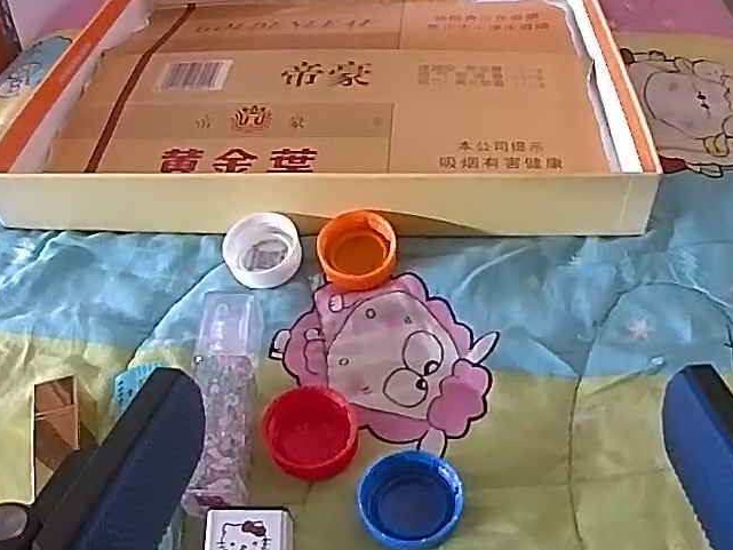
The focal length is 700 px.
Q: To place the bright cartoon cloth at 675,302 at the orange cap at 356,246, which direction across the image would it travel, left or right?
[A] right
[B] left
A: B
Q: If the white cap at 263,249 were picked up and set down at the blue cap at 408,500, which way would it have moved across the image: left or right?
[A] left
[B] right
A: B
Q: On screen, is the blue cap at 408,500 positioned down or up compared with the bright cartoon cloth at 675,302?
[A] down
[B] up
A: A
Q: Imagine someone sliding the red cap at 312,429 over to the bright cartoon cloth at 675,302. Right or left, in the image?
[A] left
[B] right
A: B
